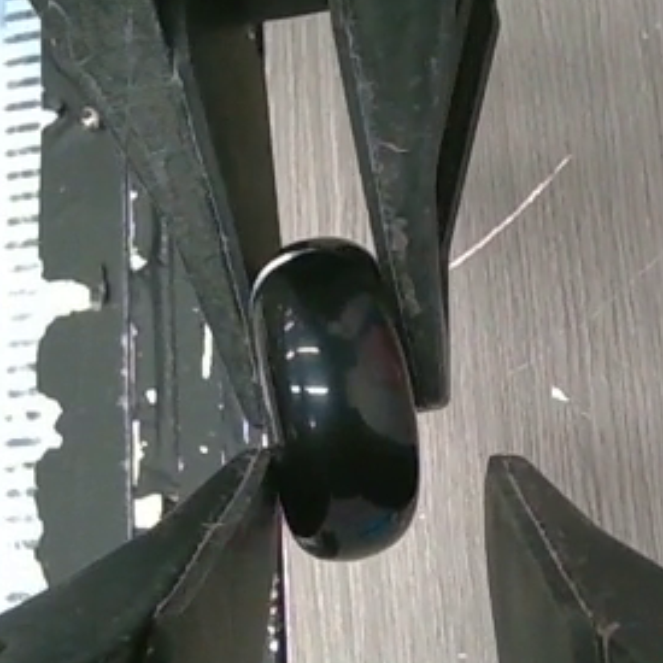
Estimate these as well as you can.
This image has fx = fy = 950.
**Please tell me how long the glossy black round puck-shaped case at pixel (329, 345) is. Give it in millimetres. Roughly is fine. Use a full sentence.**
At its longest, the glossy black round puck-shaped case at pixel (329, 345) measures roughly 47 millimeters.

**Estimate depth: the glossy black round puck-shaped case at pixel (329, 345). Give it in millimetres. Roughly is fine. Use a full sentence.**
The glossy black round puck-shaped case at pixel (329, 345) has a depth from the camera of 132 millimeters.

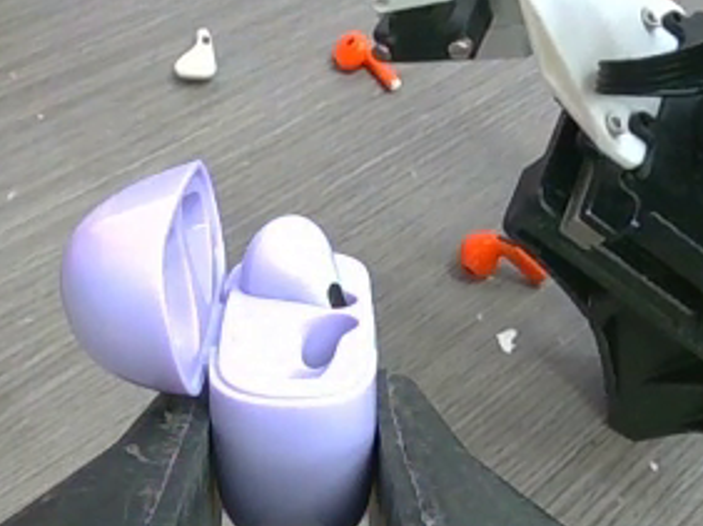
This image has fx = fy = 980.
**Estimate depth: the lilac charging case at pixel (287, 372). Give it in millimetres. Roughly is fine. Use a full sentence.**
The lilac charging case at pixel (287, 372) has a depth from the camera of 113 millimeters.

